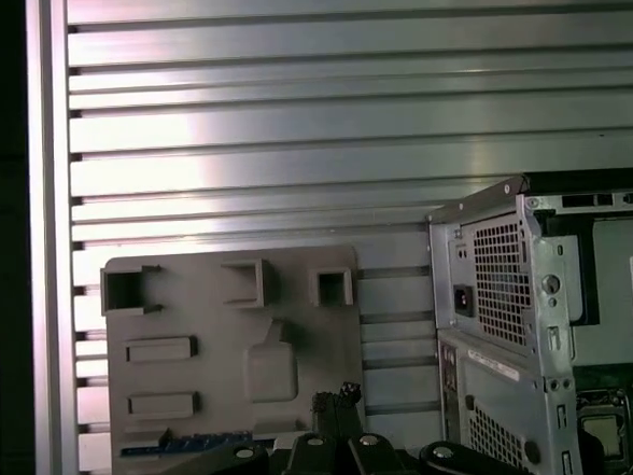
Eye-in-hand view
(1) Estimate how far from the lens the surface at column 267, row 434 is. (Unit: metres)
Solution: 0.340 m
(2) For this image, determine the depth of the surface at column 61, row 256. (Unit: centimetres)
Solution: 36.9 cm
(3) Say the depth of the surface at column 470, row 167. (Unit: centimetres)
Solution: 38.9 cm
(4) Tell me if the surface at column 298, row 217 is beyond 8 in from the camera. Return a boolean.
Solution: true
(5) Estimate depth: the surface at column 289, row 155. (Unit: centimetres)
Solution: 38.3 cm
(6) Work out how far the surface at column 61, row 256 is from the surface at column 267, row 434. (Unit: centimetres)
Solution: 23.5 cm
